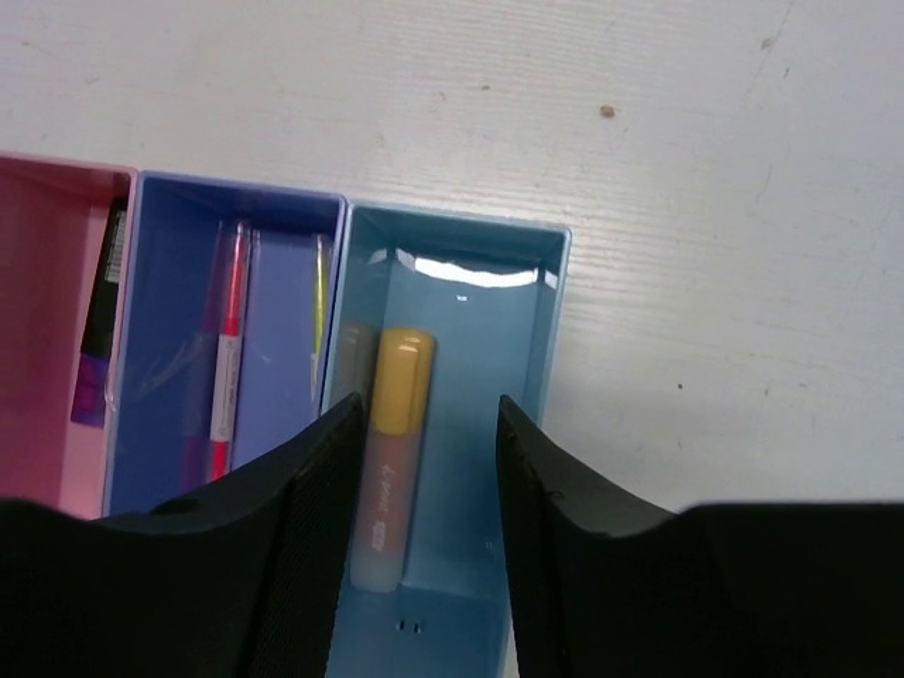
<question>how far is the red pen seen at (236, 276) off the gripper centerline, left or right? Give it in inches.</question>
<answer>3.7 in left.</answer>
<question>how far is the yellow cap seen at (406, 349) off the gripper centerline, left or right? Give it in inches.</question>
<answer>0.5 in left.</answer>
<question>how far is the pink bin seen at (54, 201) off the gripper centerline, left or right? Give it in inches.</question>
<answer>6.7 in left.</answer>
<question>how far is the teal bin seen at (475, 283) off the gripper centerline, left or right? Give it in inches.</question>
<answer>0.6 in right.</answer>
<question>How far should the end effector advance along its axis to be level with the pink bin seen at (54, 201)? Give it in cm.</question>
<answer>About 12.1 cm.</answer>
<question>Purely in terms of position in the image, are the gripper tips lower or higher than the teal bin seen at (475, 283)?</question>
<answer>Lower.</answer>
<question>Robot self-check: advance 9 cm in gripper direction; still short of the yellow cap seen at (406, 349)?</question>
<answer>No.</answer>
